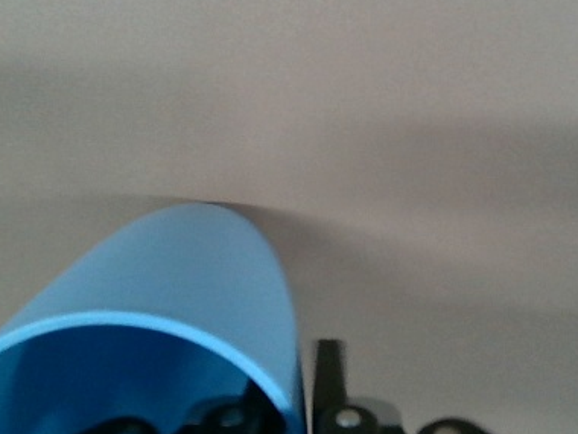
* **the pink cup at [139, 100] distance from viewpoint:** Pink cup not visible
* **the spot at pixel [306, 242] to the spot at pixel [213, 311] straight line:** 9 cm
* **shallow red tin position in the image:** Shallow red tin not found
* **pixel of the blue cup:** [142, 322]
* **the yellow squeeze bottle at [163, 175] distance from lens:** No yellow squeeze bottle in this image
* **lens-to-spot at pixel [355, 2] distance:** 19 cm
